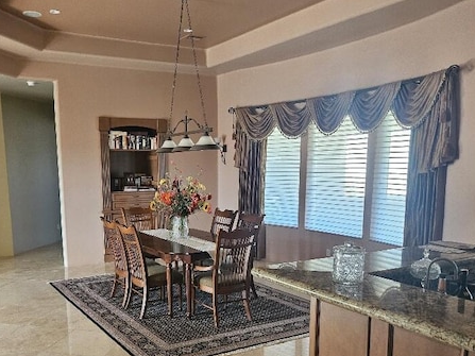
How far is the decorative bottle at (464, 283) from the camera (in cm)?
256.2
